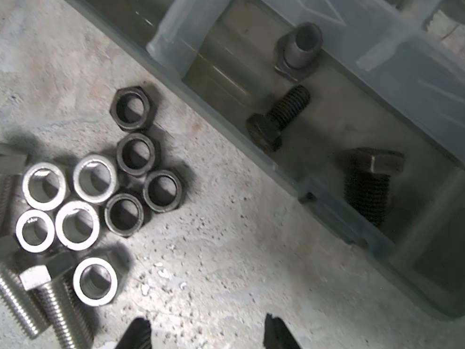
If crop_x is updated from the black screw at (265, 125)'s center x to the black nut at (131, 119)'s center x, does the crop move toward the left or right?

left

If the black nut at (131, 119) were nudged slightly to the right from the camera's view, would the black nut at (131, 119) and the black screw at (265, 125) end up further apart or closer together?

closer together

